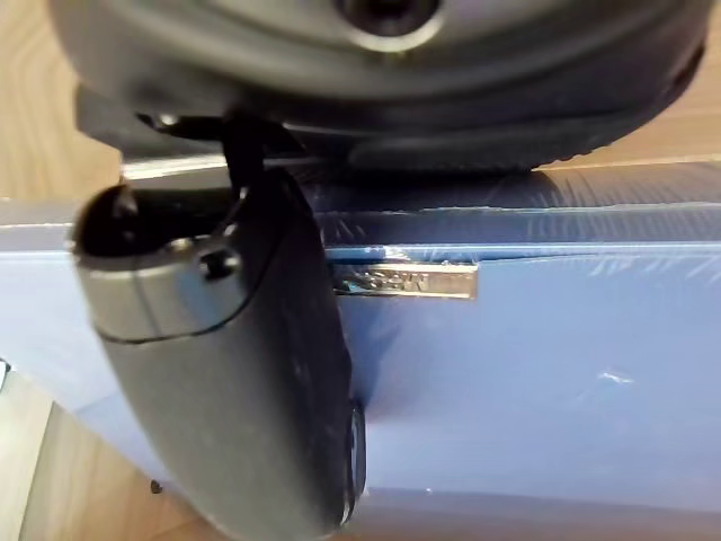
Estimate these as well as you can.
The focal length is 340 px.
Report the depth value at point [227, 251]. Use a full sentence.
The distance from the camera to point [227, 251] comes out to 1.7 in.
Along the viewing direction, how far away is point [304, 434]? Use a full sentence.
The depth of point [304, 434] is 2.4 in.
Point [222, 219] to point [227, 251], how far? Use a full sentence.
The actual distance between point [222, 219] and point [227, 251] is close to 0.3 in.
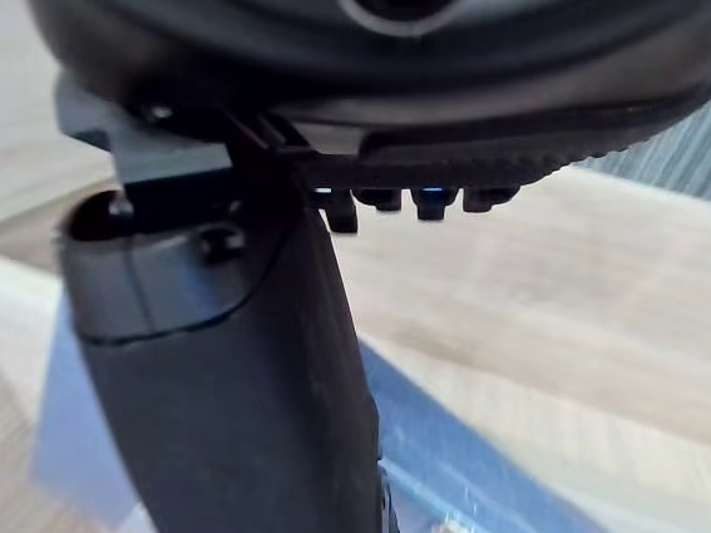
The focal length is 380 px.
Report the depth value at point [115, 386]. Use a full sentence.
The distance from the camera to point [115, 386] comes out to 2.0 in.
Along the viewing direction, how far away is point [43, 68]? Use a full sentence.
The depth of point [43, 68] is 9.2 in.
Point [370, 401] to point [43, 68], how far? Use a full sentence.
The actual distance between point [370, 401] and point [43, 68] is close to 10.9 in.
